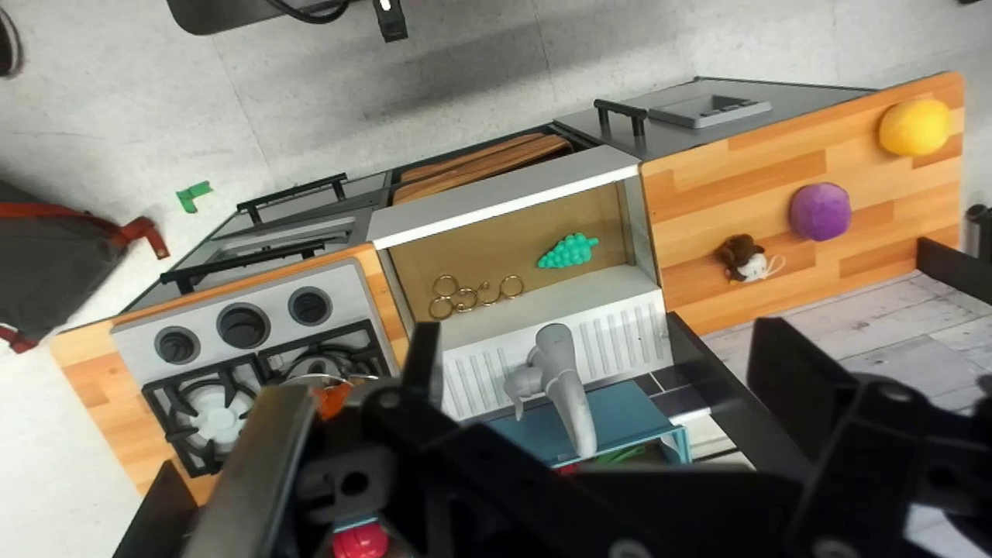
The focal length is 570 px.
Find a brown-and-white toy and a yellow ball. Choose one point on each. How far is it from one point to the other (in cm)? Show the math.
Brown-and-white toy: at (741, 258), depth ≈ 66.6 cm
Yellow ball: at (914, 127), depth ≈ 66.0 cm
Offset across the image ≈ 25.0 cm
Depth offset = 66.6 - 66.0 = 0.6 cm
Straight-line distance = √(offset across the image² + depth offset²) = √(25.0² + 0.6²) = 25.0 cm
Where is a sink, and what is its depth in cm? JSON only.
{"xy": [504, 194], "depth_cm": 74.6}
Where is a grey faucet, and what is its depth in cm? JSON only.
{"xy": [556, 368], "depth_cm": 60.7}
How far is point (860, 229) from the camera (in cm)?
71.9
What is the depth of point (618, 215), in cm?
76.7
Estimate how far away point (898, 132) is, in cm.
66.6
